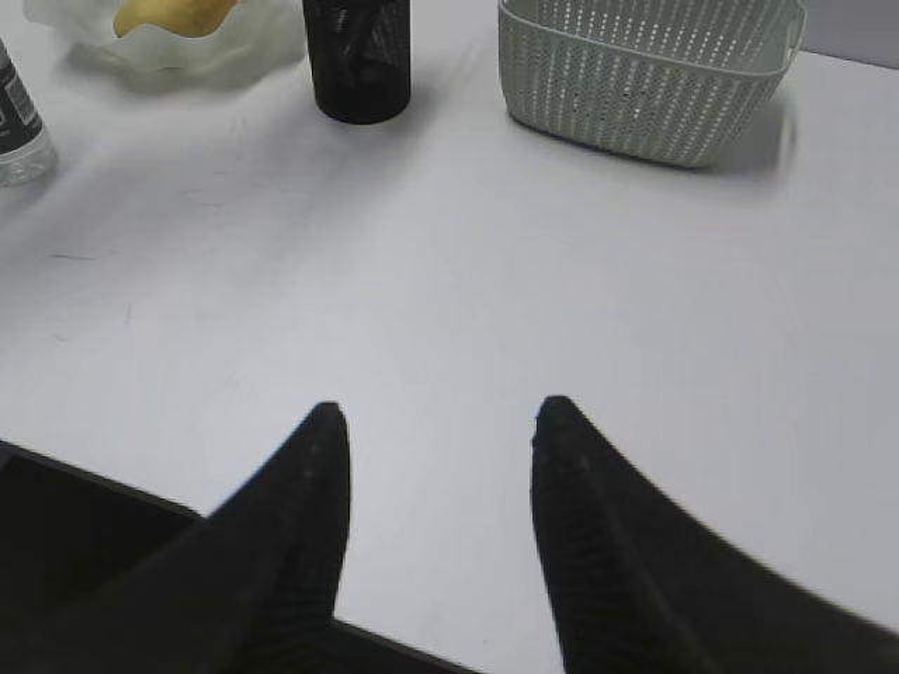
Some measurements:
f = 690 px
The distance from the camera to the basket near (660, 80) comes out to 45 cm.
To face the basket near (660, 80) head-on, the hand should translate 15 cm right and 2 cm up.
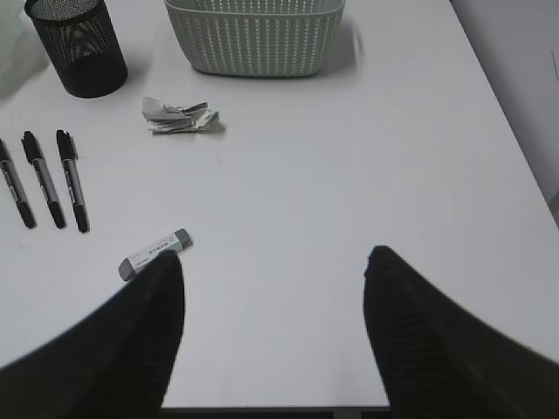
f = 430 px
The distance from the camera to the black pen near (33, 153) comes out to 44 cm.
To face the basket near (253, 38) head-on, the hand should translate 2 cm left and 3 cm up.
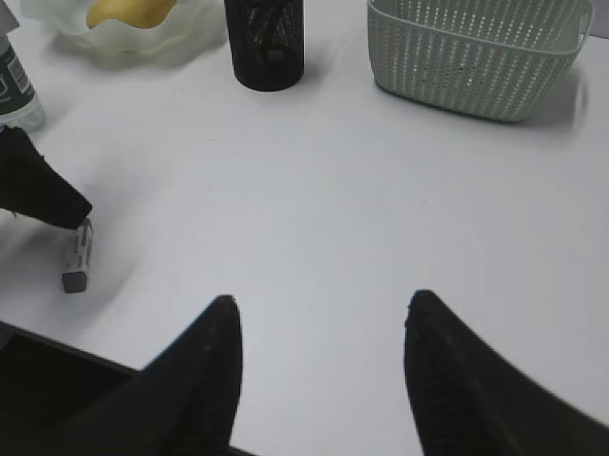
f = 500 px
The distance from the camera to the eraser near (76, 273) comes out to 37 cm.
To face the basket near (486, 59) head-on, the hand should translate 15 cm right and 2 cm up.
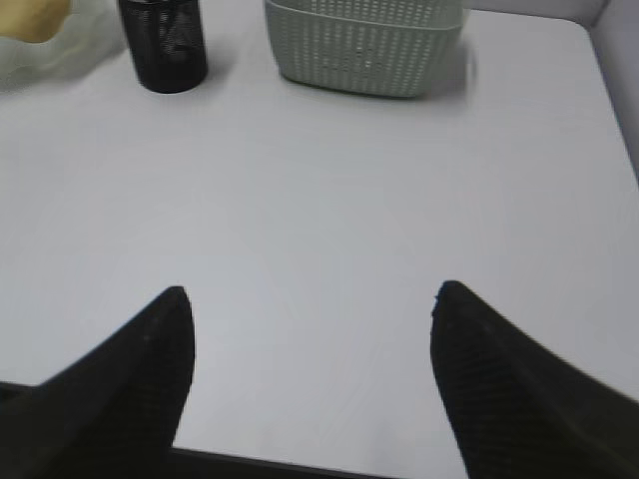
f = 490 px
The distance from the camera to the basket near (371, 47) comes out to 47 cm.
To face the basket near (371, 47) head-on, the hand should translate 6 cm right and 3 cm up.
